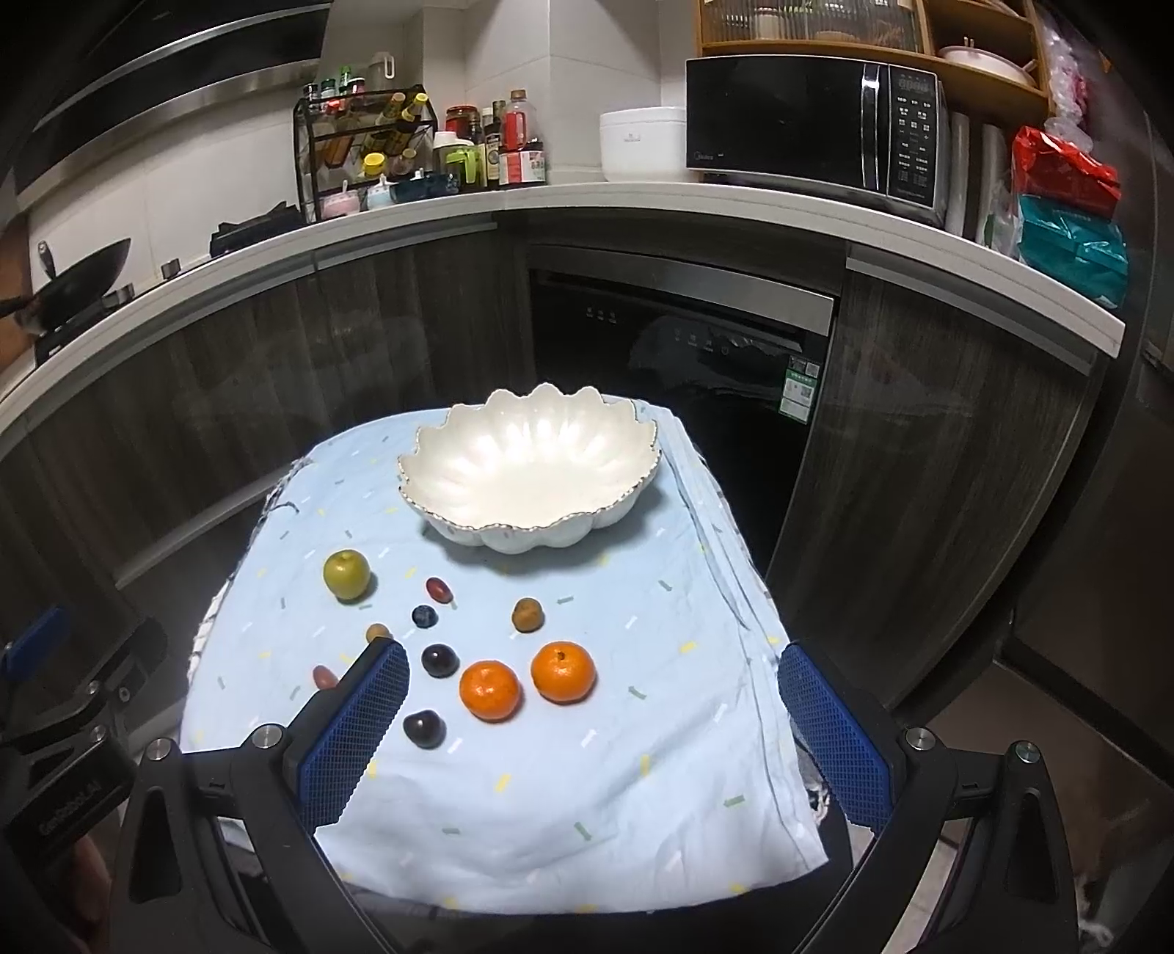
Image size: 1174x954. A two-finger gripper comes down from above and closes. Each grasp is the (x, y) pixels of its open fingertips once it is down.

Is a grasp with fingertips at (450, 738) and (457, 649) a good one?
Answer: No

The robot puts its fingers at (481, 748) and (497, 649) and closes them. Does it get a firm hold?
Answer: Yes

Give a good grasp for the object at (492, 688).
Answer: [[487, 750], [497, 648]]

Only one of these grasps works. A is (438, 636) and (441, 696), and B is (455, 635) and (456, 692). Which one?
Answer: A

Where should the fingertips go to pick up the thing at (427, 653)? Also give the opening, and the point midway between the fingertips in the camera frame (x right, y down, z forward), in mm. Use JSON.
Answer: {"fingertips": [[434, 689], [445, 640]], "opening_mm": 47, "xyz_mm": [-122, 126, 331]}

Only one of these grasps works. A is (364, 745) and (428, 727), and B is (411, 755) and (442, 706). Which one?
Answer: B

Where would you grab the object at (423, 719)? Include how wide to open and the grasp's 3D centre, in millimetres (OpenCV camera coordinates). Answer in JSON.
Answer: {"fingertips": [[401, 751], [452, 710]], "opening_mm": 51, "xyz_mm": [-120, 164, 285]}

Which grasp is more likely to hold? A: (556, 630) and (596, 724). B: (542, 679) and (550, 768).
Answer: A

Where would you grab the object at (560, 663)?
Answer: [[528, 652], [604, 704]]

